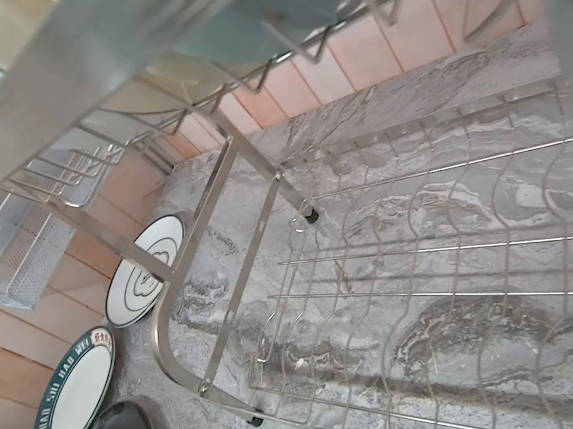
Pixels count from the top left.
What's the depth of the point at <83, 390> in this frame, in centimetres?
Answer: 65.0 centimetres
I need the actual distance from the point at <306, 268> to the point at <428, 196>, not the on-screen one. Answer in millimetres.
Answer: 153 millimetres
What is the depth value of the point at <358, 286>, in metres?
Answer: 0.430 metres
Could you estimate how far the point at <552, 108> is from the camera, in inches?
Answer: 15.8 inches
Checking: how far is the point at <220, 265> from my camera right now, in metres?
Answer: 0.610 metres
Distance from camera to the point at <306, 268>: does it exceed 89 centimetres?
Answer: no
